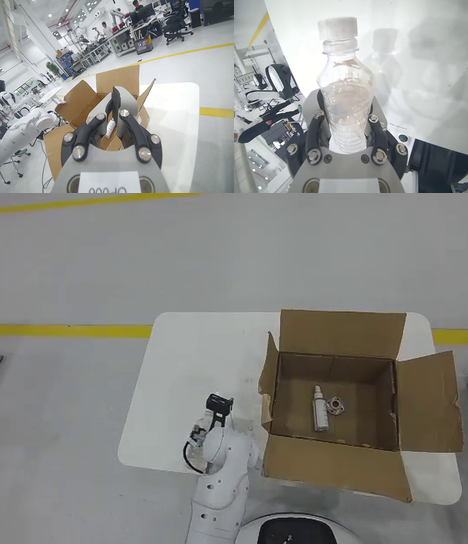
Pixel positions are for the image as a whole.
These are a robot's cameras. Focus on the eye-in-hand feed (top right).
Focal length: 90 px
I want to know how far the spot at pixel 348,54 is from the camera. [cm] 7.8
is the spot at pixel 340,15 more distant from the lens than the spot at pixel 259,41
Return a boolean. false
Depth of the spot at pixel 271,76 from the viewer in cm? 149.0
For the spot at pixel 413,118 and the spot at pixel 337,82, which is farther from the camera? spot at pixel 413,118
